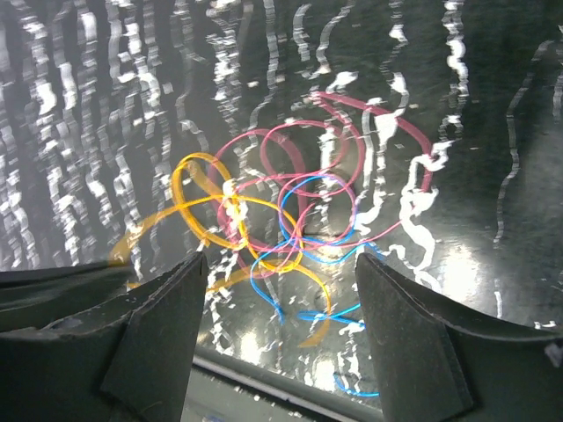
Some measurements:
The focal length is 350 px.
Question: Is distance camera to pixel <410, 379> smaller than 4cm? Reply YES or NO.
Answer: NO

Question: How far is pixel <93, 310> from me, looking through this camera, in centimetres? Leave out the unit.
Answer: 8.3

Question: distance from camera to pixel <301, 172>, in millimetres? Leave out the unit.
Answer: 297

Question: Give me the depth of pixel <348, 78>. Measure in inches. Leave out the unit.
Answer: 10.2

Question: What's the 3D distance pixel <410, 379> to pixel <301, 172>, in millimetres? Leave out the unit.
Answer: 224

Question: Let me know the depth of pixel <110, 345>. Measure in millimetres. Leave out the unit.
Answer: 66

